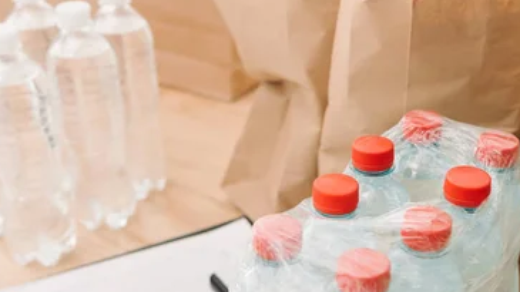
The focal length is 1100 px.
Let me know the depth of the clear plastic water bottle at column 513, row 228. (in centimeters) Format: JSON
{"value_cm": 86.0}
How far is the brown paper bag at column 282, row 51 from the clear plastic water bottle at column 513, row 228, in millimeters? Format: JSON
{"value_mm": 292}
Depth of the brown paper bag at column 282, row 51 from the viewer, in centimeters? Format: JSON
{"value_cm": 102.6}
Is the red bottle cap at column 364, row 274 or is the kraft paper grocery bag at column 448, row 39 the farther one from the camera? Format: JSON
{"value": "kraft paper grocery bag"}
